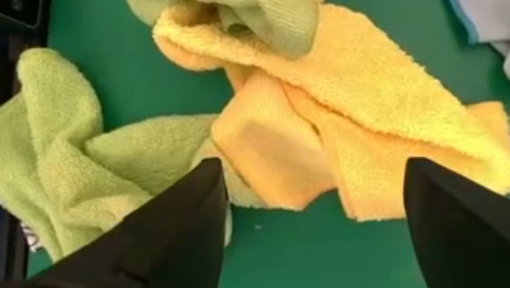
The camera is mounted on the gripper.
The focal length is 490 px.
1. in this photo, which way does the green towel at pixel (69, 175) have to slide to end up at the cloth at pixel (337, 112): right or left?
Right.
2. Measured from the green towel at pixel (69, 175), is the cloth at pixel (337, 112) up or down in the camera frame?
Up.
